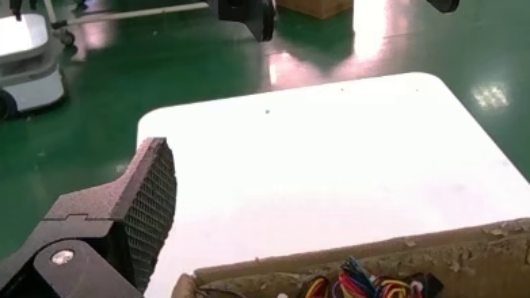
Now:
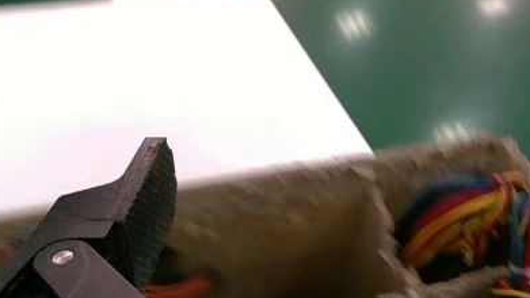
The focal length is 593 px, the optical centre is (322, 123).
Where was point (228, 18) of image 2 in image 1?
[406, 96]
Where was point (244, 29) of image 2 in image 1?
[422, 105]
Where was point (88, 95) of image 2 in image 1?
[299, 166]
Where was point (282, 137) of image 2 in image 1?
[470, 201]
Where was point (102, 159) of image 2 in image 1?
[318, 220]
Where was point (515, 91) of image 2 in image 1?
out of view
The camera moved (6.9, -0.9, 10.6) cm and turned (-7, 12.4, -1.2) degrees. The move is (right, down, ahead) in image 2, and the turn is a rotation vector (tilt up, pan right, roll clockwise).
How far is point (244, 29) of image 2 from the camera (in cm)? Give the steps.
Match in image 1: (422, 105)
Lens distortion: small
Corrected for the turn = (422, 105) rotated by (7, -12.4, 1.2) degrees = (294, 33)
Disparity in x = 294 - 244 = 50 px
Pixels from centre = 294 - 322 = -28 px
Depth = (focal length * move right - pixels from centre * move ahead) / disparity = (593 * 6.9 - (-28) * 10.6) / 50 = (4091.7 - (-296.8)) / 50 = 4388.5 / 50 = 87.8 cm
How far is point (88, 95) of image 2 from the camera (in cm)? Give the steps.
Match in image 1: (299, 166)
Lens distortion: small
Corrected for the turn = (299, 166) rotated by (7, -12.4, 1.2) degrees = (167, 92)
Disparity in x = 167 - 88 = 79 px
Pixels from centre = 167 - 322 = -155 px
Depth = (focal length * move right - pixels from centre * move ahead) / disparity = (593 * 6.9 - (-155) * 10.6) / 79 = (4091.7 - (-1643)) / 79 = 5734.7 / 79 = 72.6 cm
